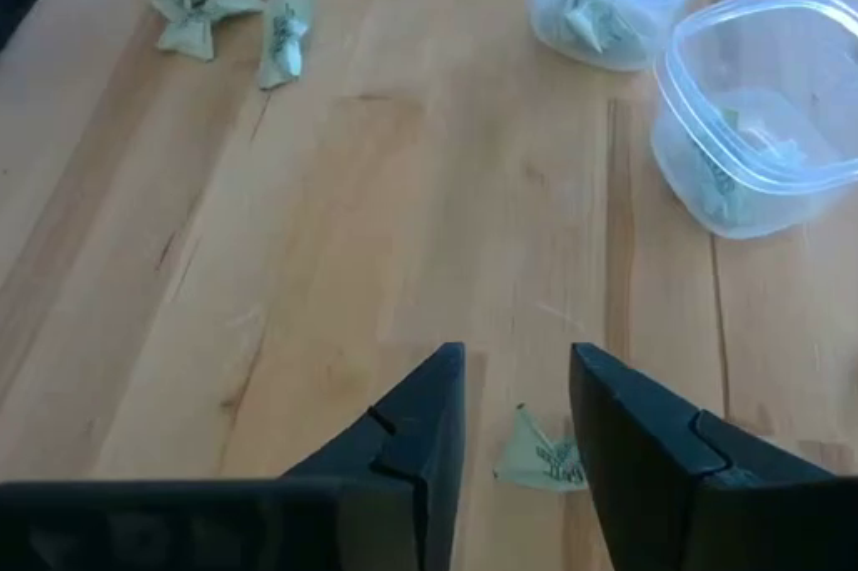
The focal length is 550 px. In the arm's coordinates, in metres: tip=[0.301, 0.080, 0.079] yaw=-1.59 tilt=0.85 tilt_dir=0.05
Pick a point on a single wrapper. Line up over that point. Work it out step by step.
Single wrapper: pixel (541, 463)
Where the gripper would land: (525, 456)
Offset right in the image ≈ 0.005 m
Offset up in the image ≈ -0.003 m
Image right, in the arm's axes = (cos(yaw), sin(yaw)) = (cos(-1.59), sin(-1.59)) = (-0.019, -1.000)
Image up, in the arm's axes = (-sin(yaw), cos(yaw)) = (1.000, -0.019)
Move = offset right × image right + offset up × image up = 0.005 × (-0.019, -1.000) + (-0.003) × (1.000, -0.019) = (-0.003, -0.005) m
Target = tip + move = (0.301, 0.080) + (-0.003, -0.005) = (0.298, 0.075) m
Length of the move = √((-0.003)² + (-0.005)²) = 0.006 m
Lined up already (within 0.02 m)? 0.006 < 0.02, so yes
